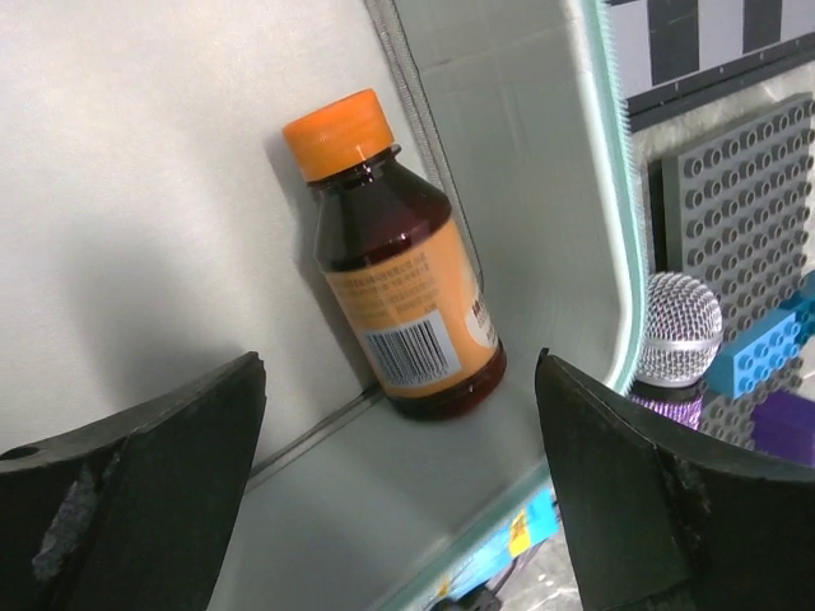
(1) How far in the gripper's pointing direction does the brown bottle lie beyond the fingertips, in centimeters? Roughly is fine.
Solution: 2 centimetres.
